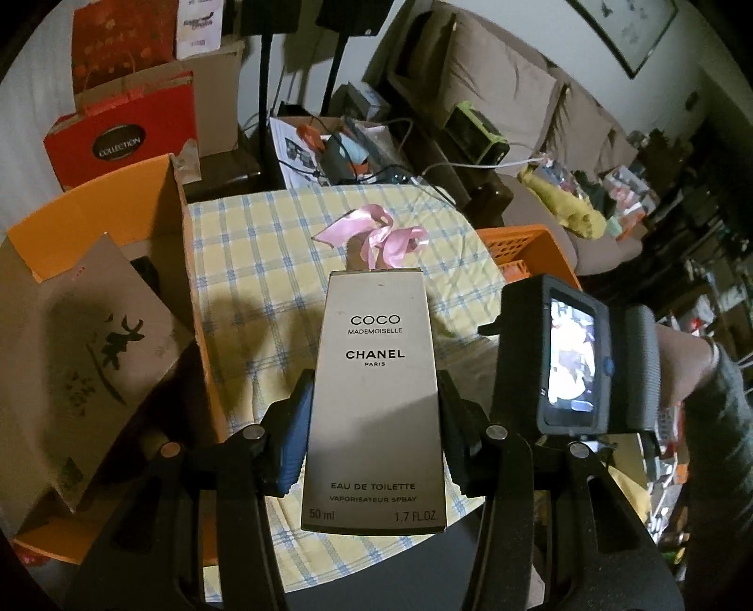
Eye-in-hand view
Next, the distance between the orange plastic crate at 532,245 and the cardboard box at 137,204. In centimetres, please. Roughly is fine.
Roughly 64 centimetres in a straight line.

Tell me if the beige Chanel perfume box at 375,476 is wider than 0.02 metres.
Yes.

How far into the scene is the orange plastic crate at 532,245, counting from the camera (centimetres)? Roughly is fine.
About 52 centimetres from the camera.

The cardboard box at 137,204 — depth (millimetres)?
Somewhere near 193 millimetres.

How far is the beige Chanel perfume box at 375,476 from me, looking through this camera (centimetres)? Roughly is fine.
Depth: 8 centimetres.

